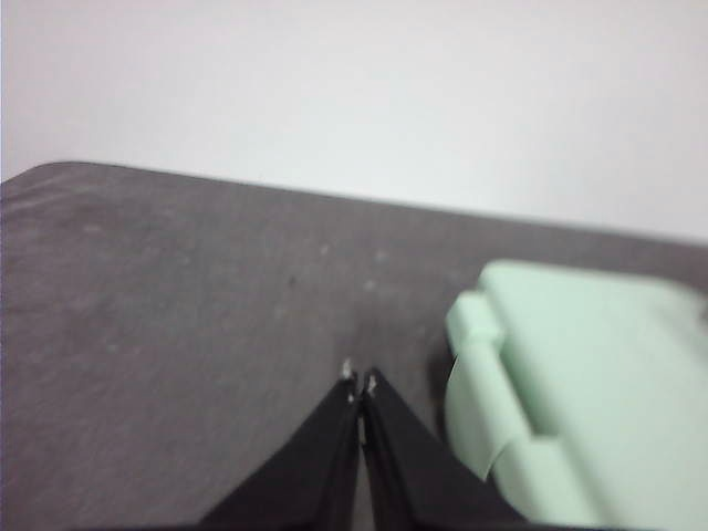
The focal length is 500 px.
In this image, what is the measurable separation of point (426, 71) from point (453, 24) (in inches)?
2.43

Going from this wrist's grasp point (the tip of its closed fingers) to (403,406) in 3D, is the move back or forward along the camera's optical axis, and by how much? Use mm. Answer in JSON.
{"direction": "back", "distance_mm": 24}

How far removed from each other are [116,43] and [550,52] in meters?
0.543

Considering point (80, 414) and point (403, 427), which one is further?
point (80, 414)

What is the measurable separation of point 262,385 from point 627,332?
229mm

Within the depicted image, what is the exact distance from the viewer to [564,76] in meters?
0.667

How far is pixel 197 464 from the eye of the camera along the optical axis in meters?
0.273

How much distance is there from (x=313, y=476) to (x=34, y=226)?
20.49 inches

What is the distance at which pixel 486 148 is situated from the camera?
0.704 m

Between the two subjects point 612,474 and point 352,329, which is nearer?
point 612,474

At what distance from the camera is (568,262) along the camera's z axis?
621 millimetres

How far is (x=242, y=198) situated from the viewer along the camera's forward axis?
64.6 centimetres

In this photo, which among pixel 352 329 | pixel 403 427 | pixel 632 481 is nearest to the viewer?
pixel 403 427

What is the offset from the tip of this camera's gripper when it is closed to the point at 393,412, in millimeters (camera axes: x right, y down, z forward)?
(5, -2, -27)

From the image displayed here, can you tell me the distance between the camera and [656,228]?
0.777 metres

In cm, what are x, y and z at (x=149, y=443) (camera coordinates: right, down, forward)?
(-11.8, 9.8, 28.0)

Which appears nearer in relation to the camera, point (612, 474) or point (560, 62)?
point (612, 474)

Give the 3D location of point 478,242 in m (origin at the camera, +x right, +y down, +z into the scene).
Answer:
(0.146, -0.029, 0.632)

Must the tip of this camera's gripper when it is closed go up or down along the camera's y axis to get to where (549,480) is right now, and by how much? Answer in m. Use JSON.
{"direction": "down", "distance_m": 0.055}

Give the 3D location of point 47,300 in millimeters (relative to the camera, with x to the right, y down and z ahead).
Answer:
(-239, 26, 384)

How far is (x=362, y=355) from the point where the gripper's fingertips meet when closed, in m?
0.263

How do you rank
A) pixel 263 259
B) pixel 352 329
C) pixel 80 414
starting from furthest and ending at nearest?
pixel 263 259, pixel 352 329, pixel 80 414

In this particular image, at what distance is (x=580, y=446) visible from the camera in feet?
0.688

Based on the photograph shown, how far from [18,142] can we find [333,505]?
758 mm

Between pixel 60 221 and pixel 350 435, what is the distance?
1.693 feet

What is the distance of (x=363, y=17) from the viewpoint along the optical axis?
2.036ft

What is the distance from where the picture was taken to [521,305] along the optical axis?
1.007 feet
